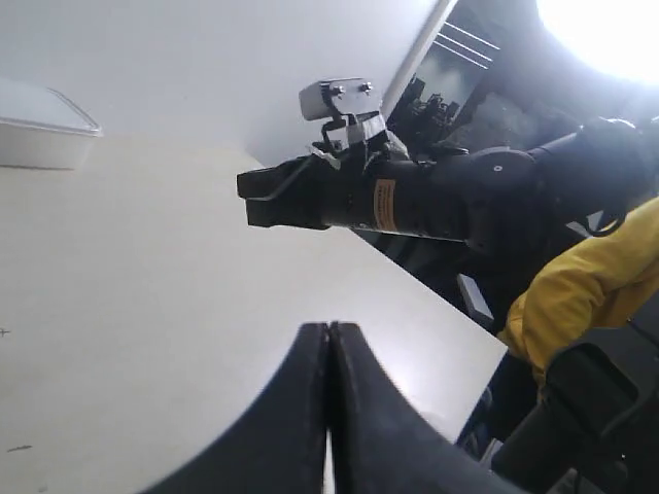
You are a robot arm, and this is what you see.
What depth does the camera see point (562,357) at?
Looks like 48.7 cm.
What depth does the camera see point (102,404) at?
Looks like 37.4 cm.
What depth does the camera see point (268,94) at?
Looks like 112.0 cm.
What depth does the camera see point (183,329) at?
Looks like 49.5 cm.
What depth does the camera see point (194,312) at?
Looks like 52.9 cm.
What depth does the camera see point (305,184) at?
Looks like 41.0 cm.
